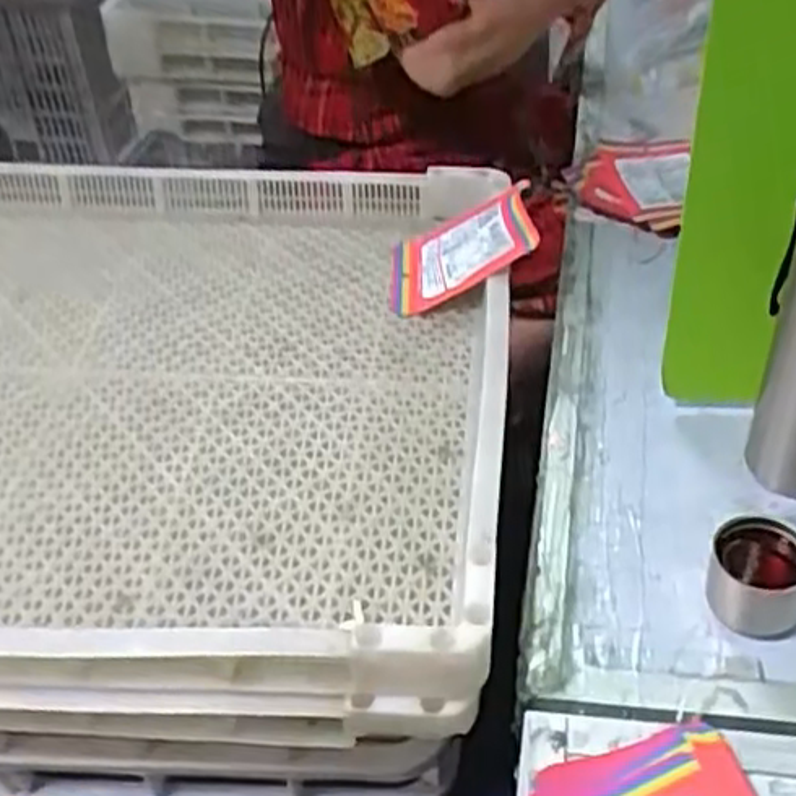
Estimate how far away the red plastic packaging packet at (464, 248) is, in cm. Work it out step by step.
Endpoints: (389, 296), (533, 222)
Physical span ≈ 13.8 cm
Apparent span = √((533 − 389)² + (296 − 222)²) = 162 px
Focal length ≈ 1020 px
Depth = focal length × physical span ÷ apparent span = 1020 × 13.8 ÷ 162 = 86.9 cm
